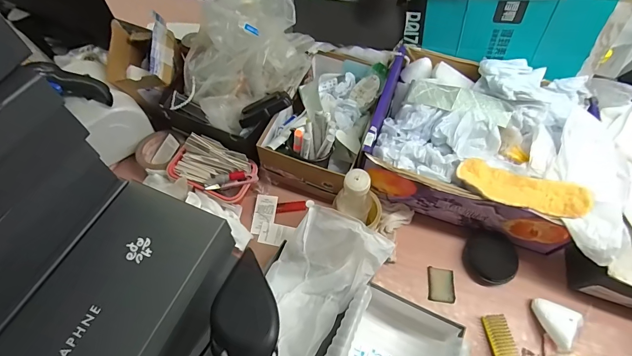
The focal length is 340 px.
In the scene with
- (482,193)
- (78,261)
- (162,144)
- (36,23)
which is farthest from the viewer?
(36,23)

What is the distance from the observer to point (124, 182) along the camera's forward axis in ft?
1.653

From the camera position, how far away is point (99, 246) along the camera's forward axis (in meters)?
0.453

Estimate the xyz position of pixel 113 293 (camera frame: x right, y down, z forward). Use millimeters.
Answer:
(-249, 143, 425)

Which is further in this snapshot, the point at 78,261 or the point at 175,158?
the point at 175,158

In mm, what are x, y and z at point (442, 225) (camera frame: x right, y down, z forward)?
(253, 96, 675)

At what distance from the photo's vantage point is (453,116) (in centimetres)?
61.3

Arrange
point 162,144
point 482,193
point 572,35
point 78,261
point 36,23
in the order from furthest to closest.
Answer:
point 36,23, point 162,144, point 572,35, point 482,193, point 78,261

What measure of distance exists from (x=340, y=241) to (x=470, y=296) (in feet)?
0.875

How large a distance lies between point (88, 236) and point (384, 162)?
1.475 feet

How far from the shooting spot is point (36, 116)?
348 millimetres

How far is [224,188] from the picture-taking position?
2.134 ft

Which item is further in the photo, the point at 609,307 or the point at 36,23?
the point at 36,23

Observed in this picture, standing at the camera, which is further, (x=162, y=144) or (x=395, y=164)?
(x=162, y=144)

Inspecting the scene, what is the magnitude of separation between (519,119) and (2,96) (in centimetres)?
72.1

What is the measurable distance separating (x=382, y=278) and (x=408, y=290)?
51 millimetres

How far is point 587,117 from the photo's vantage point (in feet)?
1.786

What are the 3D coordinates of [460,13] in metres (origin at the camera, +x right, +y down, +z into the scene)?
(0.270, -0.307, 0.630)

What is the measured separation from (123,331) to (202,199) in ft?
0.968

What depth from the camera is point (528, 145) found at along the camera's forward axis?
23.71 inches

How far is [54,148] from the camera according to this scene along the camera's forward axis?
38.7 centimetres

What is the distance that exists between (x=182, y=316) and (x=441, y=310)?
0.431 m

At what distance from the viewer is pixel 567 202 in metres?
0.532
